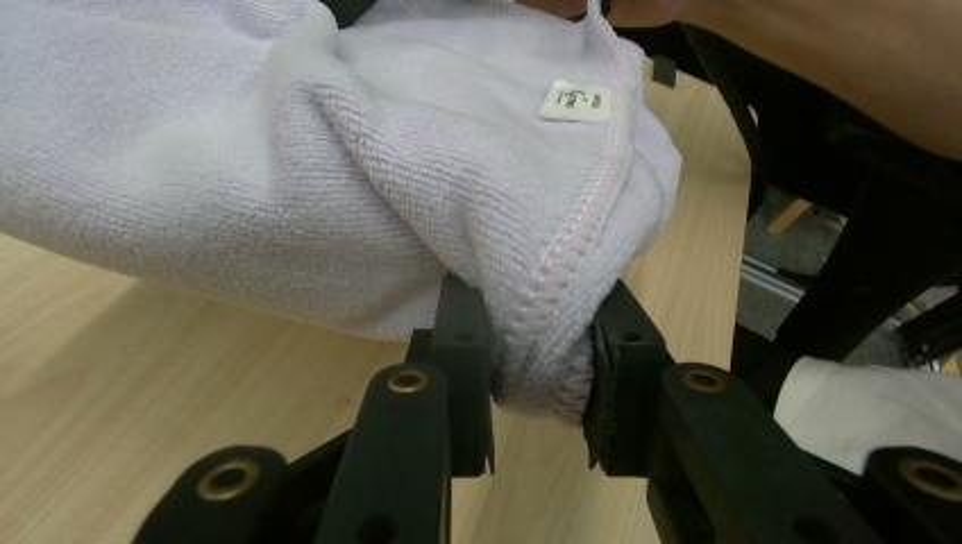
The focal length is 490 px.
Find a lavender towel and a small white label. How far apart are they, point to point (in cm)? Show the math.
Lavender towel: at (343, 171), depth: about 9.4 cm
Small white label: at (579, 103), depth: about 12.3 cm
Gap in the image plane: about 5.6 cm
Depth gap = 12.3 - 9.4 = 2.9 cm
Total distance = sqrt(gap in the image plane^2 + depth gap^2) = sqrt(5.6^2 + 2.9^2) = 6.3 cm
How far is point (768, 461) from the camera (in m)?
0.055
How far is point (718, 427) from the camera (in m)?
0.061
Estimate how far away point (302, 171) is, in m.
0.092
